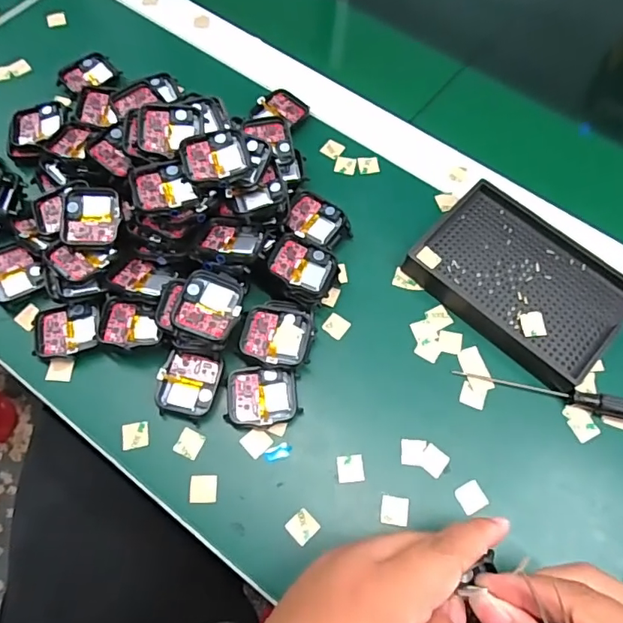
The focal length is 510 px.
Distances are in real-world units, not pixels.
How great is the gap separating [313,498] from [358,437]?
0.046m

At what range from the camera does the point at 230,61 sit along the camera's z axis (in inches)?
17.61

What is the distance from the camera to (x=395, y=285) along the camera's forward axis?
362 mm

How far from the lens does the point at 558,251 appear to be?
359 millimetres

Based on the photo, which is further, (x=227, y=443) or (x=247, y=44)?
(x=247, y=44)

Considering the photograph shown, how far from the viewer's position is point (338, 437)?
1.052 feet

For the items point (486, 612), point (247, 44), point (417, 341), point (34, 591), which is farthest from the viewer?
point (247, 44)

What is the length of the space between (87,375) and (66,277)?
0.216ft

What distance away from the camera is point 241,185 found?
332 millimetres

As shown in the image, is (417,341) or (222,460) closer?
(222,460)

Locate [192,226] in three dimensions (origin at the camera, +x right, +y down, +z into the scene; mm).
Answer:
(-79, -56, 334)

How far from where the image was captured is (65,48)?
455 millimetres

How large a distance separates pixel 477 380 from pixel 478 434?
36 mm

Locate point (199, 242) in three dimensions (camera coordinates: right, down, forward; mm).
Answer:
(-71, -43, 320)

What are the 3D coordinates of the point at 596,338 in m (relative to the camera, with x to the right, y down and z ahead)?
(0.188, 0.018, 0.334)

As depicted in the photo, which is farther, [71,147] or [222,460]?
[71,147]

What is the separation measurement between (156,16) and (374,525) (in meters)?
0.473

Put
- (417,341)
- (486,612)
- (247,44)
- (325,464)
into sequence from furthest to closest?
(247,44)
(417,341)
(325,464)
(486,612)

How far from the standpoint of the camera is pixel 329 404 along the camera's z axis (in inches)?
12.96

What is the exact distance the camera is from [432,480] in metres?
0.310

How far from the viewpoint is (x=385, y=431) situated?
0.323 m

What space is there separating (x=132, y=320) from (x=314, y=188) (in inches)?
6.61

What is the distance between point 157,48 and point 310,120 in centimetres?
16.0
